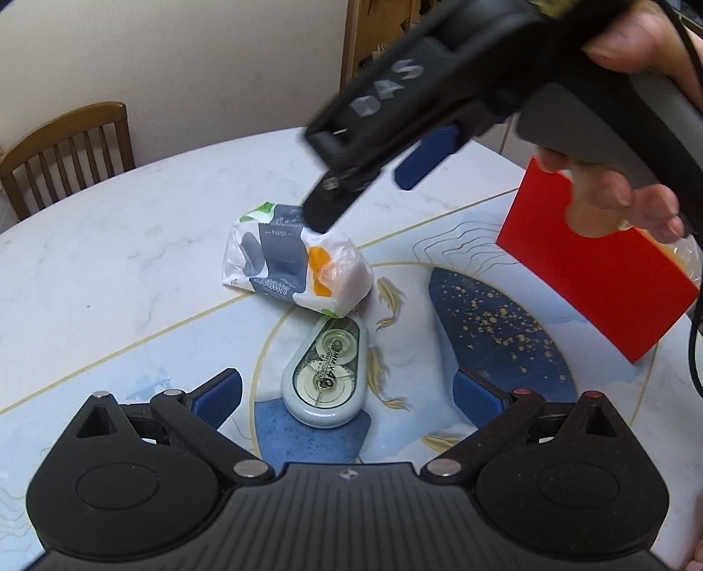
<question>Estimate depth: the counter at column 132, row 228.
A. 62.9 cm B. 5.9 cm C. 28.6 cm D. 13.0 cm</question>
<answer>C</answer>
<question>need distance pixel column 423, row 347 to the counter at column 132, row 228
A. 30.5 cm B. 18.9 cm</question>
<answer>A</answer>
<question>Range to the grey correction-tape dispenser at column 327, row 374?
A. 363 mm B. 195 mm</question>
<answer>B</answer>
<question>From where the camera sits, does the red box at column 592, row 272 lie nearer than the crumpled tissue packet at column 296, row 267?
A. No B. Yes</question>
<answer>A</answer>
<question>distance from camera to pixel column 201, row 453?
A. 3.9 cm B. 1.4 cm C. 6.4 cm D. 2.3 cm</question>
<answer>C</answer>
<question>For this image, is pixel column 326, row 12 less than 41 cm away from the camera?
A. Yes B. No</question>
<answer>B</answer>
